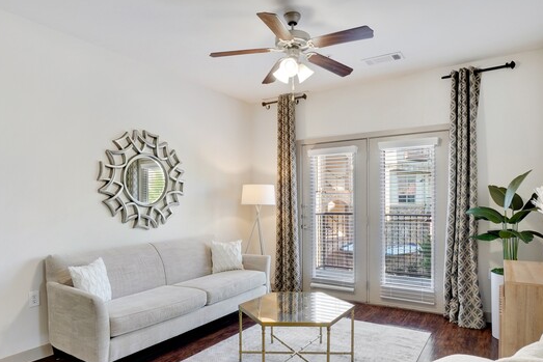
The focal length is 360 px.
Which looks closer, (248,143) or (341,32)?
(341,32)

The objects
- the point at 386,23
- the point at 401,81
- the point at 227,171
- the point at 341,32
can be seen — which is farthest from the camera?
the point at 227,171

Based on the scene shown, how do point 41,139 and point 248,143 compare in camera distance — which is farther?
point 248,143

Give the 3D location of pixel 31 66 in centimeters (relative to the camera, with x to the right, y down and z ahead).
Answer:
(-199, -95, 319)

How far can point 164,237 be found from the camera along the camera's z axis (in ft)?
13.8

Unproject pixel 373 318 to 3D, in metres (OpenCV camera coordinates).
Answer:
(1.14, 1.54, 3.91)

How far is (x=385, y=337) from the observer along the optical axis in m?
3.34

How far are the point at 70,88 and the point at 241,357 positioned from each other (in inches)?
111

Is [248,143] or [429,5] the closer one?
[429,5]

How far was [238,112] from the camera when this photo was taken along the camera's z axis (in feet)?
17.7

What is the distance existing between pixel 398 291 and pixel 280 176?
216cm

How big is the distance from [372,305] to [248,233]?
6.80ft

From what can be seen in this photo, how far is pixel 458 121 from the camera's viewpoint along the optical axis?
3.83m

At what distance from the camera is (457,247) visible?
3723 mm

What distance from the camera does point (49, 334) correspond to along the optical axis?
3.09 meters

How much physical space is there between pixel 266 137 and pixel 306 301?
9.76ft

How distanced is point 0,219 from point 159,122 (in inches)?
71.6

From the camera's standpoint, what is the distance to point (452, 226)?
3.77 m

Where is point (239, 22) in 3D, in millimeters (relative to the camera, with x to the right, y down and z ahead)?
(-261, -1317, 3094)

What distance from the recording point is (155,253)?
3814 millimetres

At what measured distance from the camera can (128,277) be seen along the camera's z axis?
3435mm

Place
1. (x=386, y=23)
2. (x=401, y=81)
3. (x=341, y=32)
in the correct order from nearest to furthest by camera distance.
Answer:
1. (x=341, y=32)
2. (x=386, y=23)
3. (x=401, y=81)

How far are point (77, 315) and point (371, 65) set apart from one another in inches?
144
